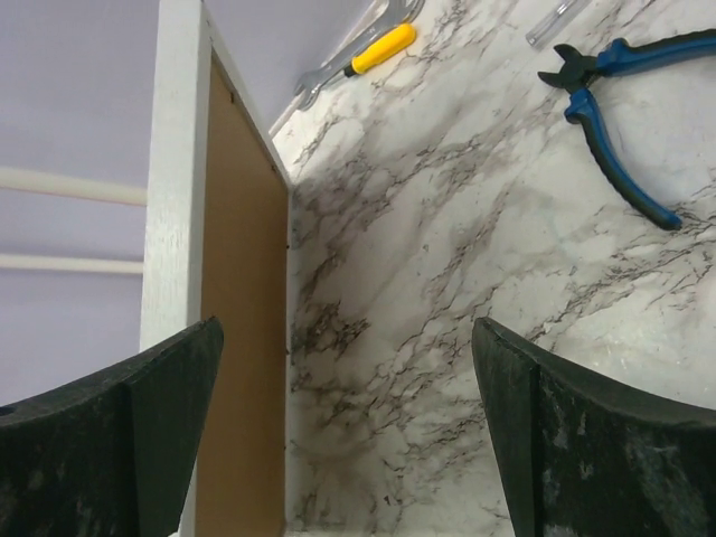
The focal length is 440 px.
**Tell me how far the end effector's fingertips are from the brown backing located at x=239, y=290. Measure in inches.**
~8.5 in

